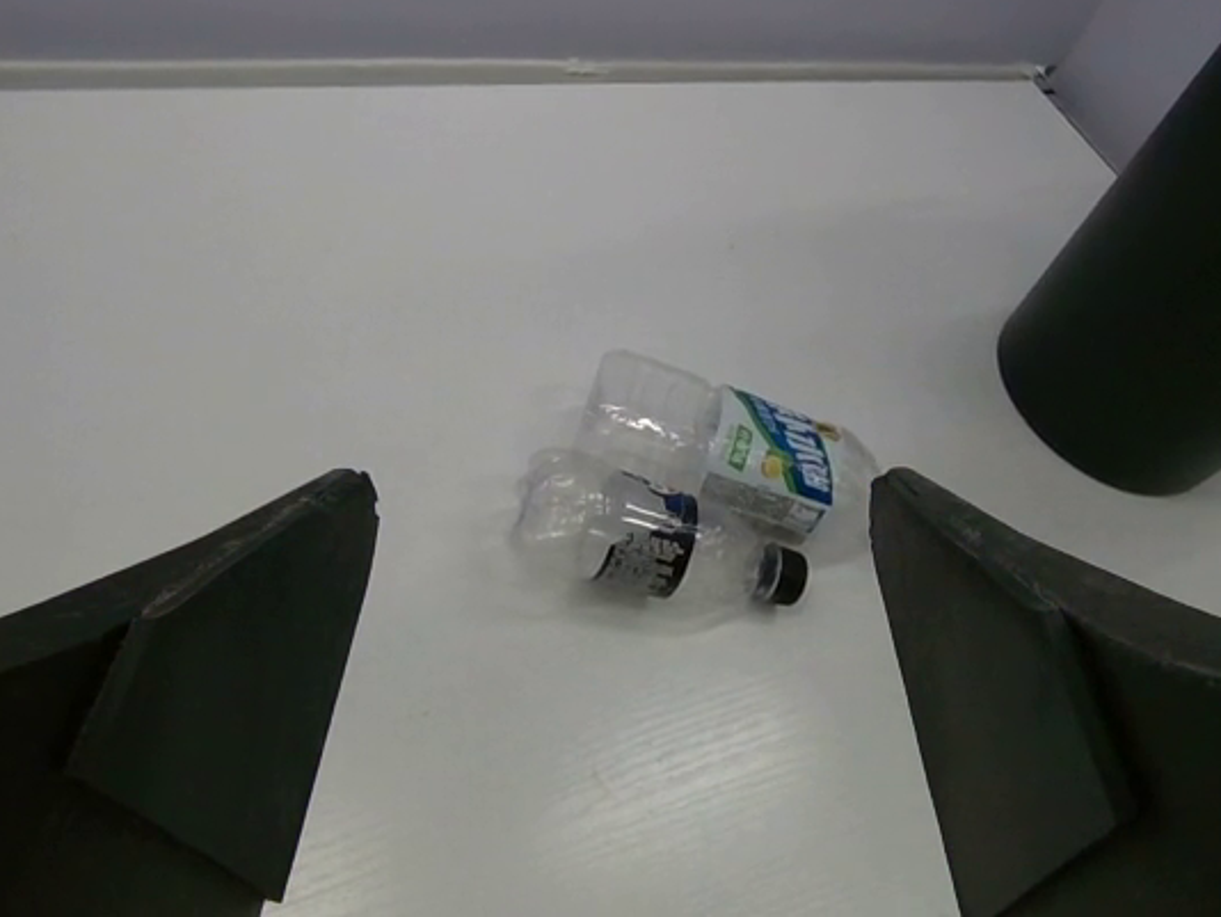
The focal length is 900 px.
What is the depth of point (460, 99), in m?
0.68
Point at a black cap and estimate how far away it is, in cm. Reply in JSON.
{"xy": [792, 584], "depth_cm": 46.5}
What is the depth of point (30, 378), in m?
0.45
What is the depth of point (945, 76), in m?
0.91
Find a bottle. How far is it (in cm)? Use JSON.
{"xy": [597, 527], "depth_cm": 42.1}
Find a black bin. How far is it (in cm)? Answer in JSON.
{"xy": [1212, 300], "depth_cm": 49.2}
